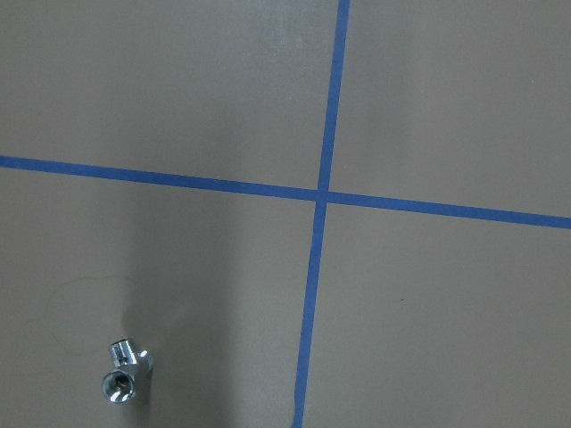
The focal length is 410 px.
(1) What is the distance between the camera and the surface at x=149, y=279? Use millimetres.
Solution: 368mm
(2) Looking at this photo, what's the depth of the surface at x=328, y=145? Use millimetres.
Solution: 373mm
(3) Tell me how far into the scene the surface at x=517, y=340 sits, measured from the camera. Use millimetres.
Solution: 382mm
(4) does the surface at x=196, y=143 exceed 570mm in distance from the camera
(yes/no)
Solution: no
